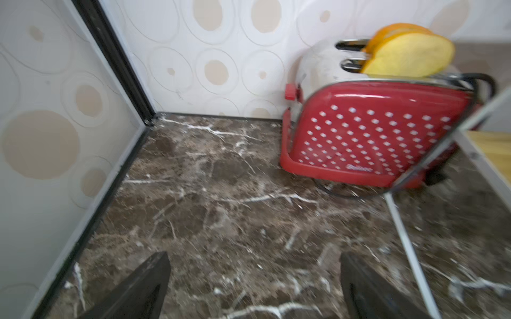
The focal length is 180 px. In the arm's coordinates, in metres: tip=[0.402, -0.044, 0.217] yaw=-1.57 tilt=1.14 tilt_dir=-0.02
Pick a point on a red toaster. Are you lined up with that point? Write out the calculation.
Red toaster: pixel (373, 138)
Where the gripper would land if it went straight down: (249, 292)
Gap right in the picture ≈ 0.184 m
Gap up in the picture ≈ 0.170 m
Picture right, in the arm's axes = (cos(yaw), sin(yaw)) = (cos(-1.57), sin(-1.57)) = (0.001, -1.000)
Picture up, in the arm's axes = (-sin(yaw), cos(yaw)) = (1.000, 0.001)
Move = gap right × picture right + gap up × picture up = 0.184 × (0.001, -1.000) + 0.170 × (1.000, 0.001) = (0.170, -0.184) m
Target = tip + move = (0.402, -0.044) + (0.170, -0.184) = (0.572, -0.228) m
Distance to move = √(0.170² + (-0.184)²) = 0.251 m
Lined up (within 0.02 m)? 0.251 ≥ 0.02, so no
